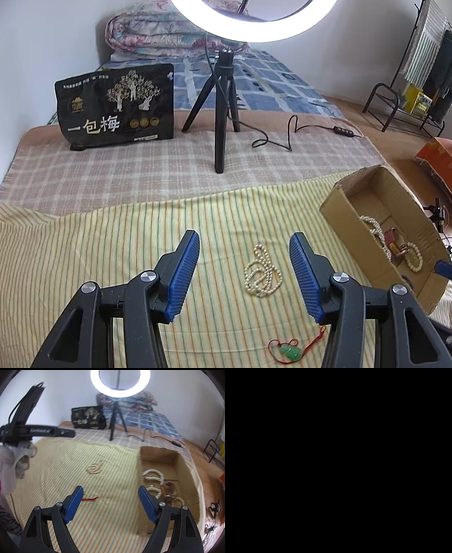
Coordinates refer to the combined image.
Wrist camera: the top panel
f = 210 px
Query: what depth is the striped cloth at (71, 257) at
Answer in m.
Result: 0.21 meters
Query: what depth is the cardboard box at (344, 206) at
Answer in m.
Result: 0.26 meters
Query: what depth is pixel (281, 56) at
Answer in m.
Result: 1.40 meters
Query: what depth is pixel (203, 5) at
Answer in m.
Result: 0.20 meters
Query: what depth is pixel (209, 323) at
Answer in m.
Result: 0.19 meters
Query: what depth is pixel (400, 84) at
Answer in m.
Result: 1.40 meters
